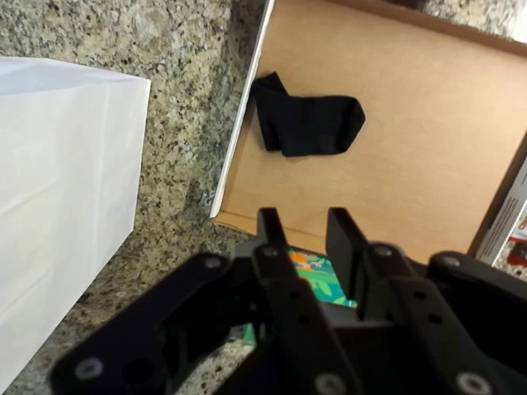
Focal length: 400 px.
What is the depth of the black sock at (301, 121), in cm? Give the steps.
Real size ≈ 8.5 cm
Endpoints: (291, 157), (310, 96)
Size in the image = sqrt((310 - 291)^2 + (157 - 96)^2) = 64 px
Depth = focal length * real size / size in the image = 400 * 8.5 / 64 = 53.1 cm
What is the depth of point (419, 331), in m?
0.09
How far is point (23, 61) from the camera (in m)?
0.46
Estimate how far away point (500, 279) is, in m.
0.11
